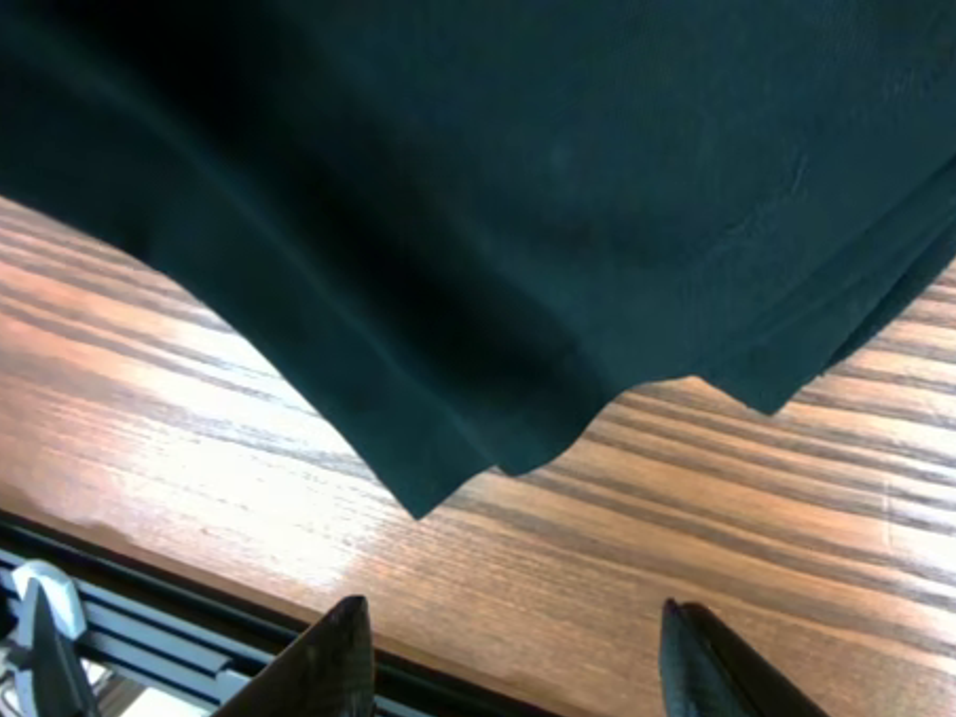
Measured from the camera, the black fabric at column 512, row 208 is 17 cm away.
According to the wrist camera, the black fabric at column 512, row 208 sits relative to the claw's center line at 4 cm up.
